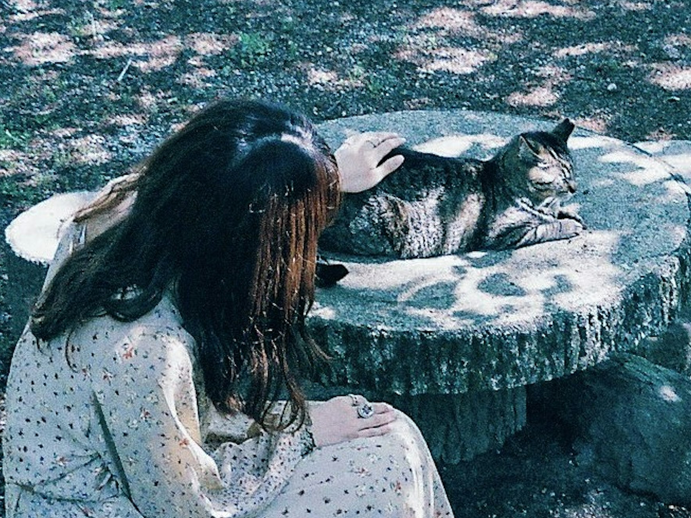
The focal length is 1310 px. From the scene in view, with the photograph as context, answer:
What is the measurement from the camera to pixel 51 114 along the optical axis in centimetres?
676

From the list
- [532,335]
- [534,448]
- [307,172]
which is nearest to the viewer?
[307,172]

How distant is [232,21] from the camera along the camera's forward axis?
7580 mm

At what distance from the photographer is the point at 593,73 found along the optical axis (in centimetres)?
703

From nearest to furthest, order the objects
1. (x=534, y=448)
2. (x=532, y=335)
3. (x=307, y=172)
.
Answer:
1. (x=307, y=172)
2. (x=532, y=335)
3. (x=534, y=448)

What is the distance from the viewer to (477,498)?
4411mm

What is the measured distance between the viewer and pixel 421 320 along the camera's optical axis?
149 inches

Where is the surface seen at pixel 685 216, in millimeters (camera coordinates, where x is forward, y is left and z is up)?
(4334, -1135, 143)

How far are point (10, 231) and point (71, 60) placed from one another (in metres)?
2.51

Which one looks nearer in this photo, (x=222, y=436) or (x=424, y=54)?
(x=222, y=436)

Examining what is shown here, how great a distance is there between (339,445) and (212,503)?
37 centimetres

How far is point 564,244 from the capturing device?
4.21m

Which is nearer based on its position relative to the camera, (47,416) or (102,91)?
(47,416)

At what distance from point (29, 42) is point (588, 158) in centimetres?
375

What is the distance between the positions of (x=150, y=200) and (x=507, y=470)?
78.2 inches

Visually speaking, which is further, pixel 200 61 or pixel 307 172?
pixel 200 61

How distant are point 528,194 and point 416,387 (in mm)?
800

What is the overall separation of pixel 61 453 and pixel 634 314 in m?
1.75

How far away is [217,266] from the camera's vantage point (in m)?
2.97

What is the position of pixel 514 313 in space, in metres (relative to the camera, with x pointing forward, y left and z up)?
(3.81, -0.49, -0.16)

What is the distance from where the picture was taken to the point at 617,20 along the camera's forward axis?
7.55 metres

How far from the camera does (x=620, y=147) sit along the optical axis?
4.91 metres

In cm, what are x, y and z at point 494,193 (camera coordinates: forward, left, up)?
(421, -48, 21)
